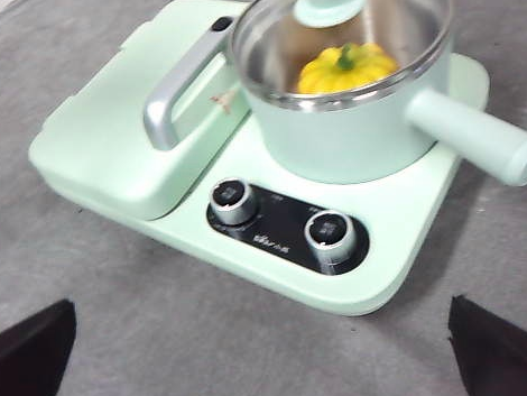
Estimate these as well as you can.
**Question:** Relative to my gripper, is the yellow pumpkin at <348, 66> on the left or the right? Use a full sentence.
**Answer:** To line up with the yellow pumpkin at <348, 66>, the gripper must shift right.

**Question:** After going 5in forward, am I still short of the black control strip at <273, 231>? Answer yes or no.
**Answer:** yes

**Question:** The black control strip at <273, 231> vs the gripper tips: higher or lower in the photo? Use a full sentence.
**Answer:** In the photo, the black control strip at <273, 231> appears higher than the gripper tips.

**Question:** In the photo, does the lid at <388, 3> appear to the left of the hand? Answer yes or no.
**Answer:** no

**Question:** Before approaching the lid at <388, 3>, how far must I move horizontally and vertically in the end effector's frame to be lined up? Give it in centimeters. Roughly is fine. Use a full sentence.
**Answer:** The in-plane displacement from the gripper axis to the lid at <388, 3> amounts to 9cm right and 7cm up.

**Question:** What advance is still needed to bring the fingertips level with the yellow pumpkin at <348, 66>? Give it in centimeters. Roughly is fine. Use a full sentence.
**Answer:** The approach depth from the fingertips to the yellow pumpkin at <348, 66> is about 29cm.

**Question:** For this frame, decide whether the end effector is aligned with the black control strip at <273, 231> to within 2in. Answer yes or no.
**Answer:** no

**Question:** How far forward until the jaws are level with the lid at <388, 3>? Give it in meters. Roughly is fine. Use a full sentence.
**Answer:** The along-axis distance from the fingertips to the lid at <388, 3> works out to 0.30m.

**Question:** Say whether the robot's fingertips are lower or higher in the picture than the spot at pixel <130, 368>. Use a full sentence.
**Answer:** The robot's fingertips are higher in the picture.

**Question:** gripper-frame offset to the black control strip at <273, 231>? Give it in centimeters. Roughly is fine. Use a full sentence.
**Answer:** The hand-frame displacement from the fingertips to the black control strip at <273, 231> is 1cm right, 9cm down and 23cm forward.

